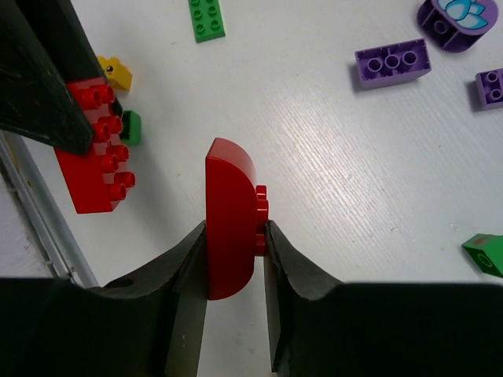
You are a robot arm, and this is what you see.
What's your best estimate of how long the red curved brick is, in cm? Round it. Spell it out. six centimetres
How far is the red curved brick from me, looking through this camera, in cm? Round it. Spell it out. twelve centimetres
